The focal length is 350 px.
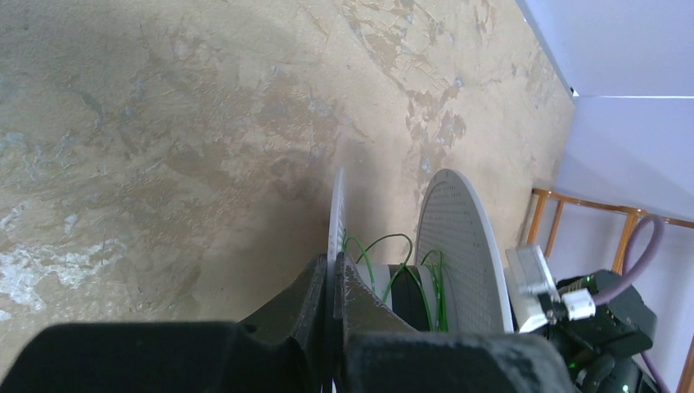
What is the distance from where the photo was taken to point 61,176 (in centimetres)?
15.5

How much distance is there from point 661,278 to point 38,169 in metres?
0.944

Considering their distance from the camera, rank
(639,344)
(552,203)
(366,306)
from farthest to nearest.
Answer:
(552,203), (639,344), (366,306)

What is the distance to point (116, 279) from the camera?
180mm

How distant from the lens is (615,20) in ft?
1.679

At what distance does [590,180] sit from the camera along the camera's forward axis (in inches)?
31.23

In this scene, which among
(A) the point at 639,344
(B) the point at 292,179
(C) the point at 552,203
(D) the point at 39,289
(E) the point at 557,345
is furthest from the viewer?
(C) the point at 552,203

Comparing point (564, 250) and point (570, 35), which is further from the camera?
point (564, 250)

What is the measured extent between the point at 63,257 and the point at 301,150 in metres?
0.146

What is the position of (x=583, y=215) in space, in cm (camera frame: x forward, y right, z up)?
(78.1, 51.7, -3.6)

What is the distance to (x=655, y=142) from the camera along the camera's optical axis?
729 mm

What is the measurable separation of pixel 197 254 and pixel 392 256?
0.684 ft

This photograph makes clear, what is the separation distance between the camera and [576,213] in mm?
788

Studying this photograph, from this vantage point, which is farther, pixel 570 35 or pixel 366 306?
pixel 570 35

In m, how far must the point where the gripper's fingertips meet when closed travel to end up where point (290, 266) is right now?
0.127

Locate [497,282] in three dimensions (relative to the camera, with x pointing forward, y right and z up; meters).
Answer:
(0.125, 0.052, -0.029)

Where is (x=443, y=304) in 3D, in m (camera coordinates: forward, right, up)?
(0.181, 0.047, -0.054)

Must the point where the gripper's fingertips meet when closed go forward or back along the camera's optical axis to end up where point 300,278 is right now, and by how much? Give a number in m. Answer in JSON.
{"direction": "back", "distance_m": 0.038}

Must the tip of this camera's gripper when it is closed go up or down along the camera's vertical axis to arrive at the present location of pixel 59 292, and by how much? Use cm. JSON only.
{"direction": "down", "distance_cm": 1.9}

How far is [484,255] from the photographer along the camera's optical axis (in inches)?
5.40

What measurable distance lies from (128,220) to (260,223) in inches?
3.14

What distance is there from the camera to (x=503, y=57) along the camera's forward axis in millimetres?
461

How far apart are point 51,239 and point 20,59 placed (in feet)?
0.249

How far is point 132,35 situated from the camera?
0.535ft

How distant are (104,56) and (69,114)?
0.030m

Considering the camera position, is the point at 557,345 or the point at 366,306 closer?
the point at 366,306

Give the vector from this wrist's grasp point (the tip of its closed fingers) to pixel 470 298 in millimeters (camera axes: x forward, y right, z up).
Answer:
(2, 58, -17)
